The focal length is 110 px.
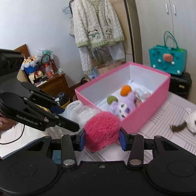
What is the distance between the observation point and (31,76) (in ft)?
3.968

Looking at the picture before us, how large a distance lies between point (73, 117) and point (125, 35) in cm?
133.2

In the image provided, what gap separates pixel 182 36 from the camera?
66.5 centimetres

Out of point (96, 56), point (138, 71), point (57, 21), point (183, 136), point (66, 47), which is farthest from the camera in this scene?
point (96, 56)

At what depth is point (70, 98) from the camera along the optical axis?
1.538 meters

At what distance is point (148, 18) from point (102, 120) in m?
1.133

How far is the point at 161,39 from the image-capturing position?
83.0 centimetres

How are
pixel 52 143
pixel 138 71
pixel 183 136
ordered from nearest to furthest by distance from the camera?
1. pixel 52 143
2. pixel 183 136
3. pixel 138 71

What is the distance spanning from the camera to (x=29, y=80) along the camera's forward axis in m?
1.262

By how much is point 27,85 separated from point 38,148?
0.189m

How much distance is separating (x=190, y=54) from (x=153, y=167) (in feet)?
3.636

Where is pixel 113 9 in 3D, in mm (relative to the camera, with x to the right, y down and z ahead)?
(167, -1026, 984)

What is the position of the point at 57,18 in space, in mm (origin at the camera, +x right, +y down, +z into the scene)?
(-581, -1138, 1236)

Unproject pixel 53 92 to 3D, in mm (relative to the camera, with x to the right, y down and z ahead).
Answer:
(-548, -78, 1301)

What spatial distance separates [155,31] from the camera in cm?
83.7

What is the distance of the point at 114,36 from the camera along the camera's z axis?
1146 millimetres

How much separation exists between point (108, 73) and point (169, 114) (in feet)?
0.911

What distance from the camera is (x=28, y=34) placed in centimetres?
112.2

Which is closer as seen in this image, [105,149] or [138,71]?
[105,149]

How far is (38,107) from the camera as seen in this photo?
16.3 centimetres

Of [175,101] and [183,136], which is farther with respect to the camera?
[175,101]

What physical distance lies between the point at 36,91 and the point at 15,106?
91 mm
